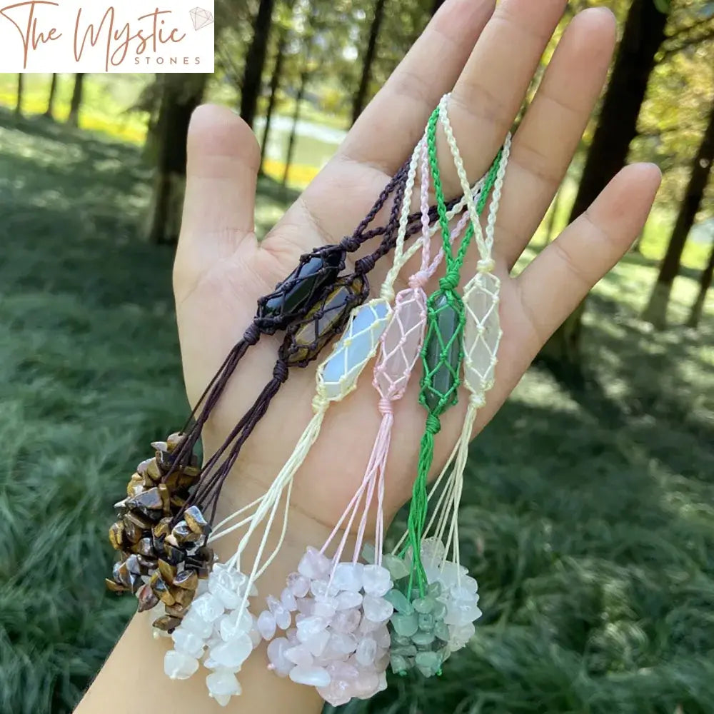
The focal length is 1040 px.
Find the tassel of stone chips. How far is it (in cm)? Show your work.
Location: (161, 538)
Edges: (159, 628), (161, 441)
Size in pixels = sqrt((161 - 159)**2 + (628 - 441)**2) = 187 px
Physical size ~ 5.0 cm
Distance = focal length * physical size / size in pixels = 1040 * 5.0 / 187 = 27.8 cm
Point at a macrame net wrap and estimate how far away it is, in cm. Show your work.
Location: (300, 288)
Edges: (260, 328), (343, 246)
Size in pixels = sqrt((343 - 260)**2 + (328 - 246)**2) = 117 px
Physical size ~ 3.2 cm
Distance = focal length * physical size / size in pixels = 1040 * 3.2 / 117 = 28.4 cm
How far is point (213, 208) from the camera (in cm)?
30.6
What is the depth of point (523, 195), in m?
0.311
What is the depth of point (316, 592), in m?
0.272
